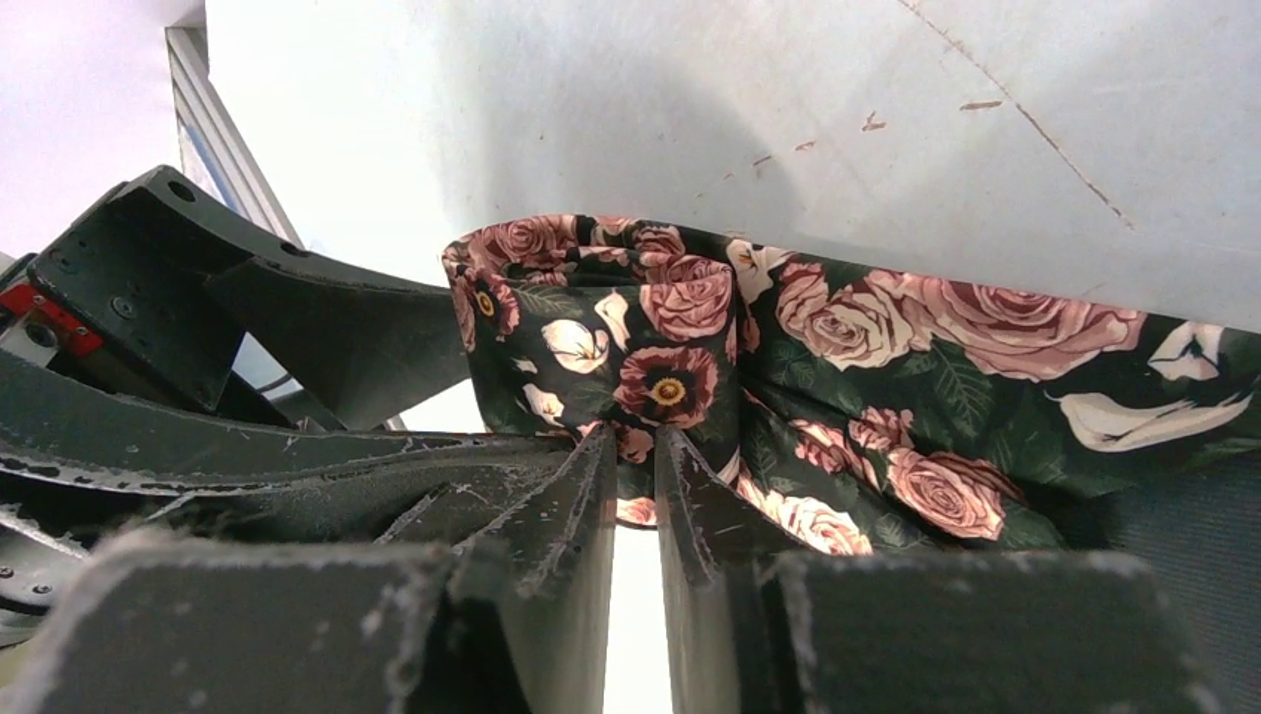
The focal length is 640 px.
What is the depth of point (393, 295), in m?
0.20
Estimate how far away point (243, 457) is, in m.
0.12
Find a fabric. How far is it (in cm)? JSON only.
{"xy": [912, 408], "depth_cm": 13.0}
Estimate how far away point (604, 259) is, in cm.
17.1
